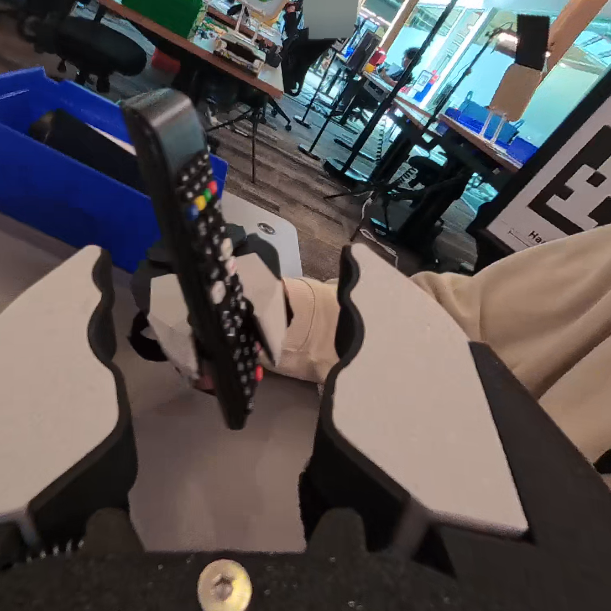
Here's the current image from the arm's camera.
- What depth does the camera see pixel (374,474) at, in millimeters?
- ~69 millimeters
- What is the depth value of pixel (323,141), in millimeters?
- ~4888 millimeters
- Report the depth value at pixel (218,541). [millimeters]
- ~319 millimeters
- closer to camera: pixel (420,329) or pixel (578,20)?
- pixel (420,329)
